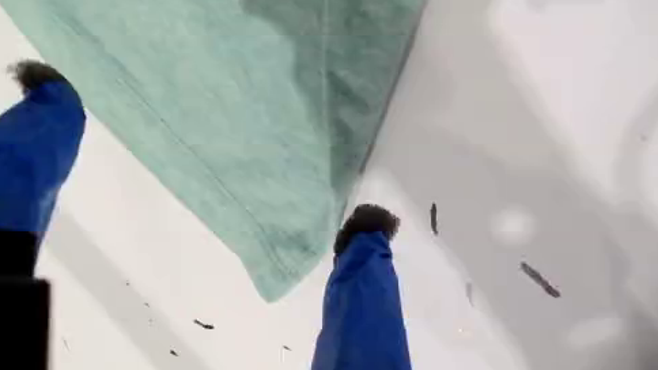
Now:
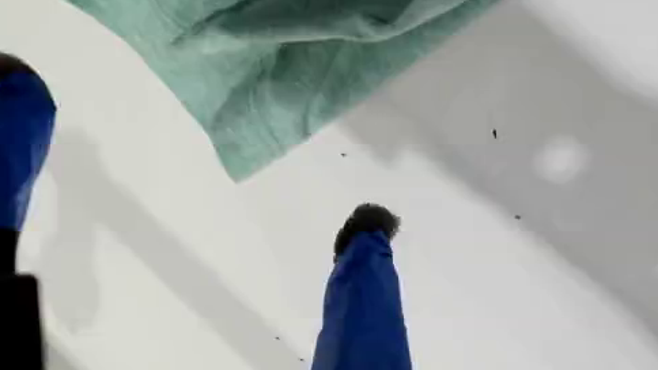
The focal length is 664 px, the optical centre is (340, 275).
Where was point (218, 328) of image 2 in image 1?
[85, 258]
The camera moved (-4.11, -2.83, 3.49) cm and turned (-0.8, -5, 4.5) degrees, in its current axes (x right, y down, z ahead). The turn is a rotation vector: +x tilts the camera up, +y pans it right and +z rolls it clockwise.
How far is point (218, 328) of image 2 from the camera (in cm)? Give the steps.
Match in image 1: (85, 258)
Lens distortion: small
With the camera's turn undone = (85, 258) rotated by (0.8, 5, -4.5) degrees = (149, 267)
Parallax in x = 149 - 218 = -69 px
Pixels from centre = 149 - 340 = -191 px
Depth = (focal length * move right - pixels from centre * move ahead) / parallax = (664 * (-4.11) - (-191) * 3.49) / (-69) = (-2729.04 - (-666.59)) / (-69) = -2062.45 / (-69) = 29.9 cm
